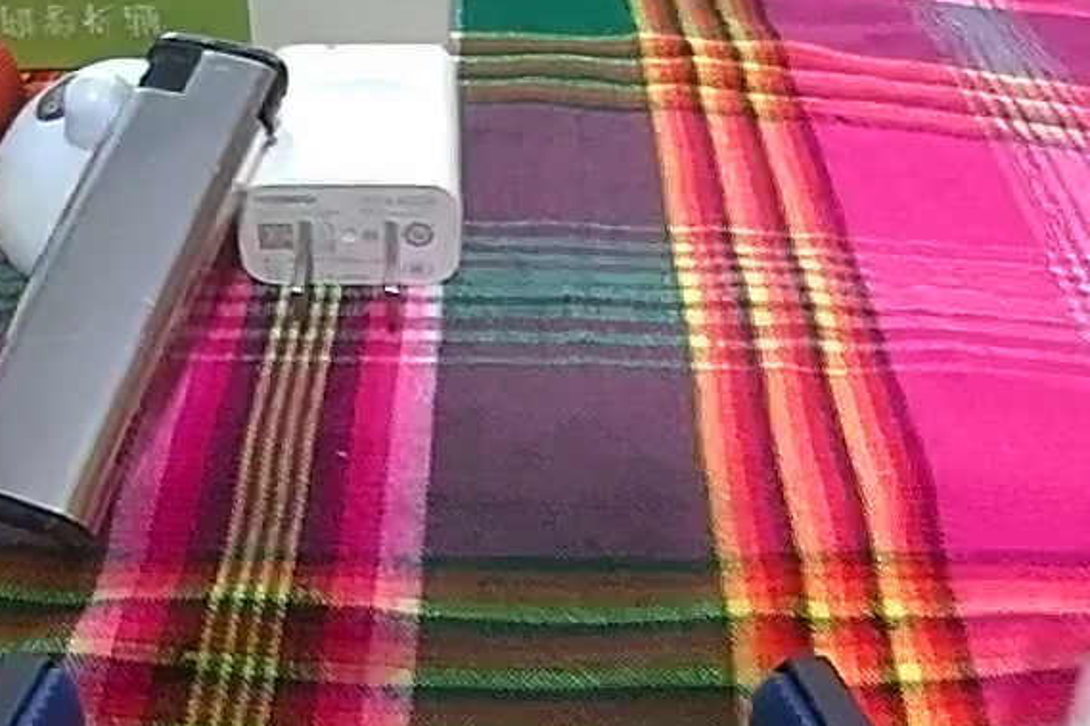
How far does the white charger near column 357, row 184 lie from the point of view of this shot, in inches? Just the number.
6.5
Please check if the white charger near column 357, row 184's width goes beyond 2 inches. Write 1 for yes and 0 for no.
0
